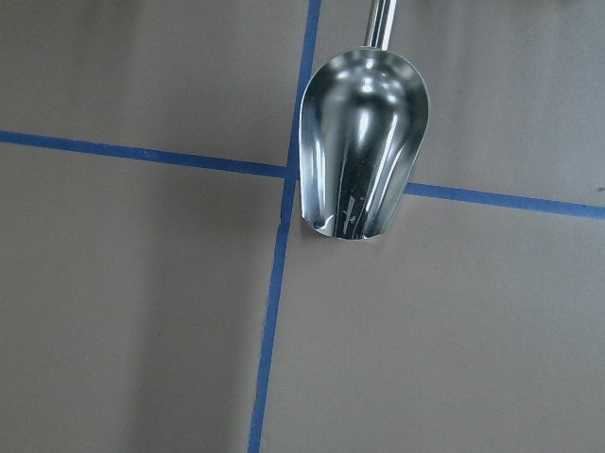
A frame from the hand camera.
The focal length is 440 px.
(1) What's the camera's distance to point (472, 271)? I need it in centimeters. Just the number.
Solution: 36.6
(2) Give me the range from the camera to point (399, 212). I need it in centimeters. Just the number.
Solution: 36.8
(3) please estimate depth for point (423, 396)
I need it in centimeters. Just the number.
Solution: 36.6
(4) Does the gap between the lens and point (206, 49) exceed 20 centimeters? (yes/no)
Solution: Yes
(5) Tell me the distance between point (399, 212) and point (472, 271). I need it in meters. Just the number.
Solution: 0.078
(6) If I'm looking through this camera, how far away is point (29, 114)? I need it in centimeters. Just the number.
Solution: 37.7
